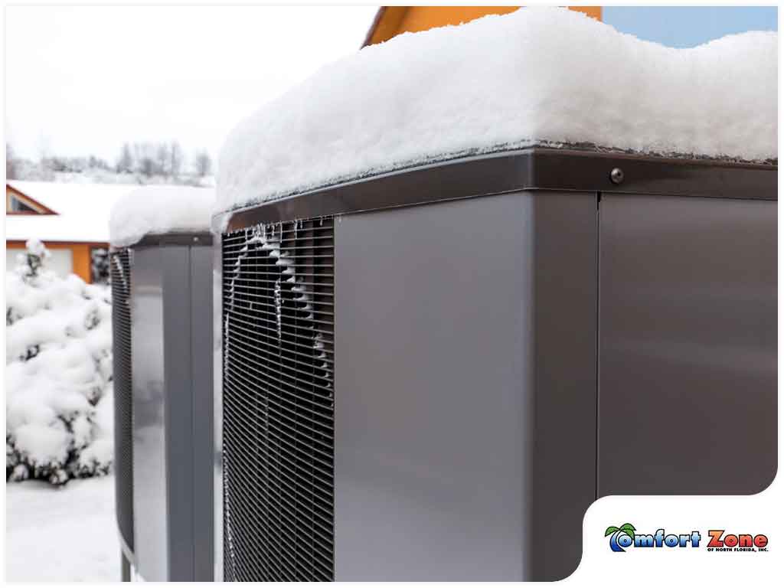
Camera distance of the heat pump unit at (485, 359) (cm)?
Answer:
120.7 centimeters
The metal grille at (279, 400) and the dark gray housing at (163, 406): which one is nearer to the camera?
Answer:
the metal grille
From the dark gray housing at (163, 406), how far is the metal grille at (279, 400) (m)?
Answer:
1.038 meters
